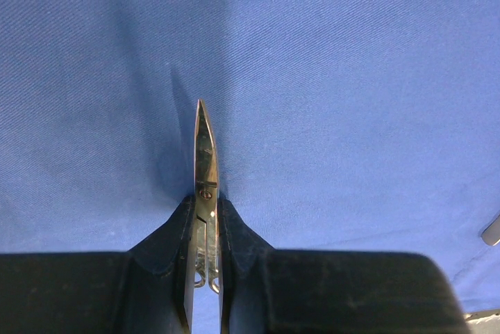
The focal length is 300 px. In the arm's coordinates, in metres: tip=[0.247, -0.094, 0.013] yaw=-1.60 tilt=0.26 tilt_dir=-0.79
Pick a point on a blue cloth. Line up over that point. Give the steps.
Blue cloth: pixel (350, 87)
Where the gripper would land: (205, 204)
Error right in the image ≈ 0.057 m
Error up in the image ≈ 0.060 m
Image right, in the arm's axes = (cos(yaw), sin(yaw)) = (cos(-1.60), sin(-1.60)) = (-0.029, -1.000)
Image up, in the arm's axes = (-sin(yaw), cos(yaw)) = (1.000, -0.029)
Move = error right · image right + error up · image up = 0.057 · (-0.029, -1.000) + 0.060 · (1.000, -0.029) = (0.058, -0.059) m
Goal = tip + move = (0.247, -0.094) + (0.058, -0.059) = (0.305, -0.153) m
Length of the move = √(0.058² + (-0.059)²) = 0.083 m
Already lined up (within 0.02 m)? 0.083 ≥ 0.02, so no
